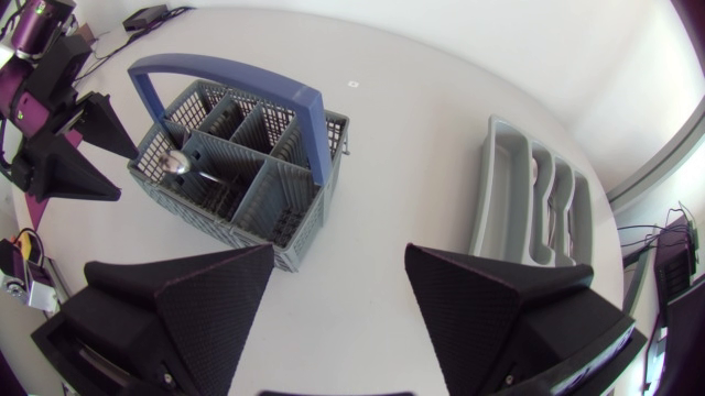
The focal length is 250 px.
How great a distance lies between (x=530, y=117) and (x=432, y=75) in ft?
0.906

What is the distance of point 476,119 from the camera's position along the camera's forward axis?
440 millimetres

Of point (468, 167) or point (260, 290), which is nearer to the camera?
point (260, 290)

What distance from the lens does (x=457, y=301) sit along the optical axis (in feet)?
0.227

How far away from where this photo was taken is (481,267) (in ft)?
0.213

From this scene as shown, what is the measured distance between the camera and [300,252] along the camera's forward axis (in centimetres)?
25.2

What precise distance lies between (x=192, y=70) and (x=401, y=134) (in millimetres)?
330

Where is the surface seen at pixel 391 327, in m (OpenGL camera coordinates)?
(0.059, -0.172, -0.264)

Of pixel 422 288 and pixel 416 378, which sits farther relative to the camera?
pixel 416 378

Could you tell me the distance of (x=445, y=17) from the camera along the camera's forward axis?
1.575 ft

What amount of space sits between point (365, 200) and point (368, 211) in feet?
0.054

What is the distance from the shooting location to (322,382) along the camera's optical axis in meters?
0.227

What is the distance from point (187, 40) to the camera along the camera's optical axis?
1.741 feet

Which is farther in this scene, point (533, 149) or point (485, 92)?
point (485, 92)

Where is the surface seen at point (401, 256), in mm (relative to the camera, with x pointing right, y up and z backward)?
(76, -92, -307)

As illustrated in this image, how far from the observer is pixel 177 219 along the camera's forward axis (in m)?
0.303

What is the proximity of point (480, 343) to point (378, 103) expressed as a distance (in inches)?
16.64

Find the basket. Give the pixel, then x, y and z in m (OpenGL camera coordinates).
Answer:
[275,209], at (-0.077, -0.028, -0.283)

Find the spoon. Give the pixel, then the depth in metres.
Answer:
[176,165], 0.223 metres
